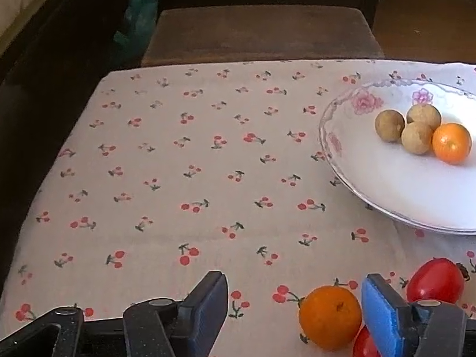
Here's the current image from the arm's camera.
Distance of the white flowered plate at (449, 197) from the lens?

approx. 31.3 centimetres

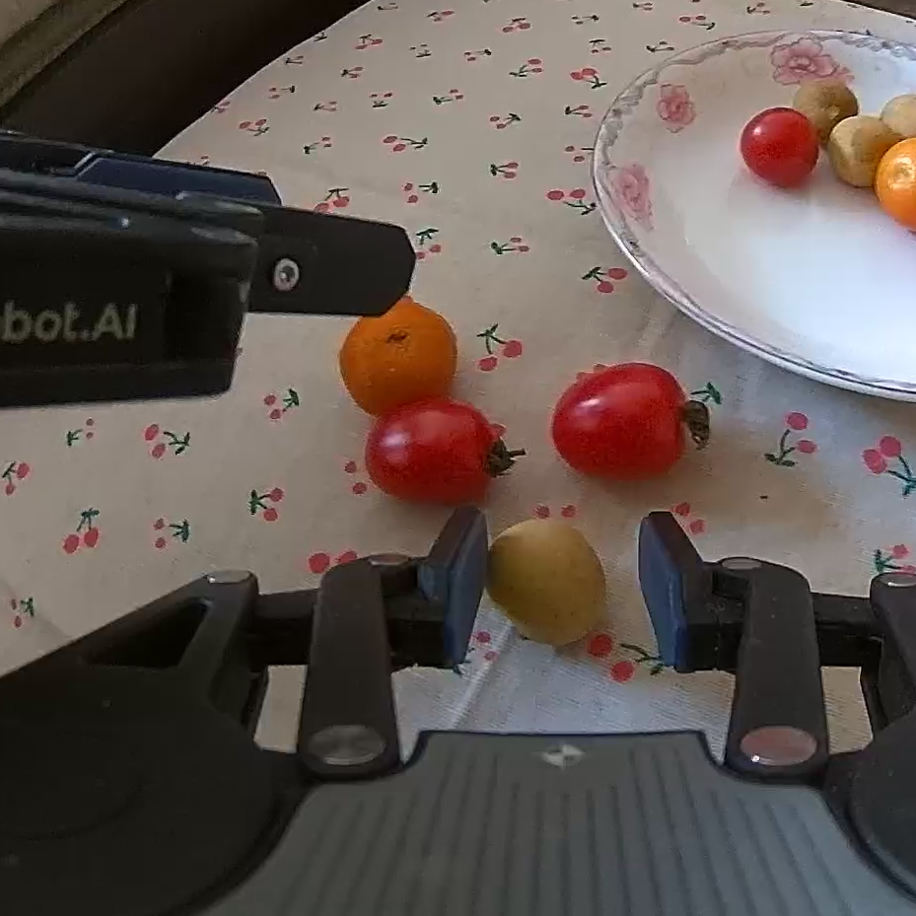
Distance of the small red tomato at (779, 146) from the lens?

approx. 24.1 centimetres

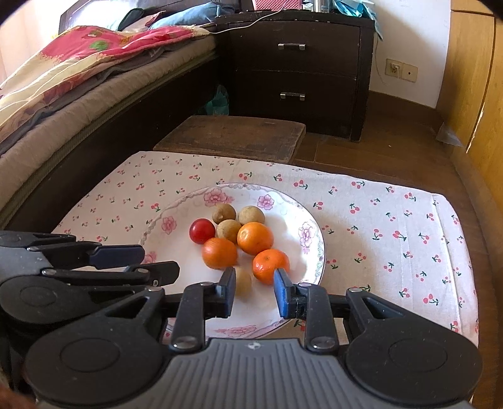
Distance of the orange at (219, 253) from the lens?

approx. 20.9 centimetres

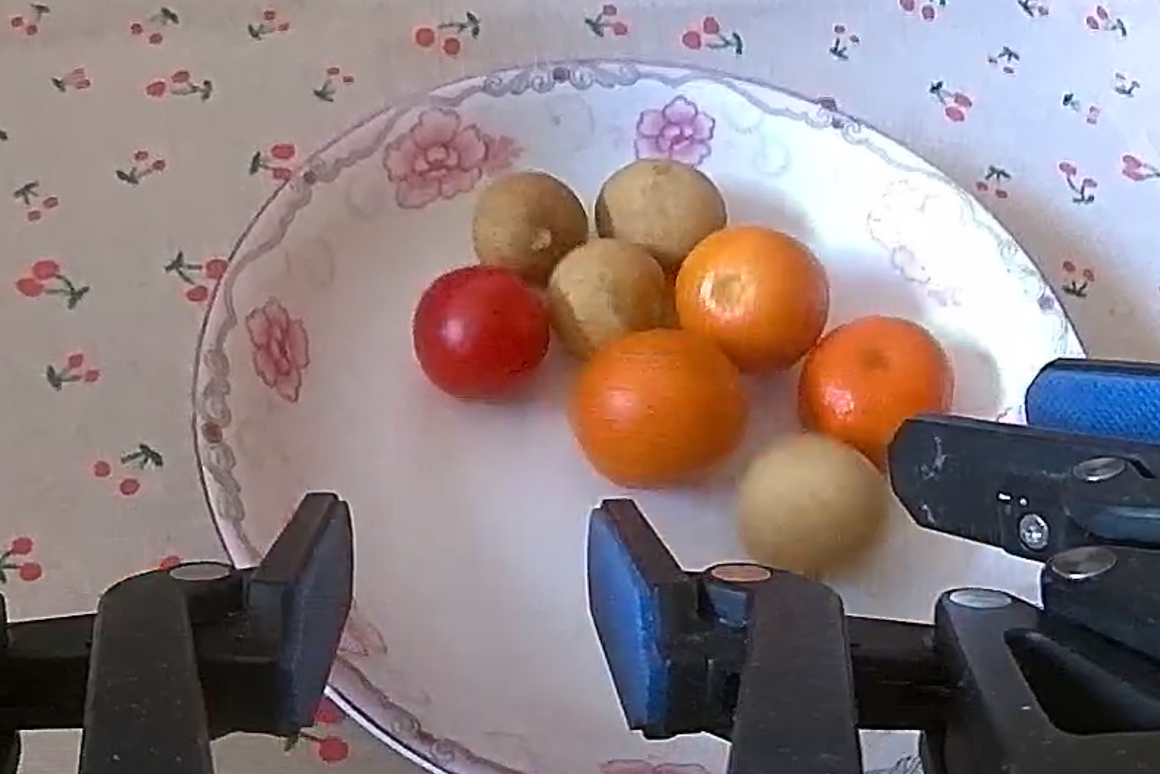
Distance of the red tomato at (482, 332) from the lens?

approx. 21.8 centimetres

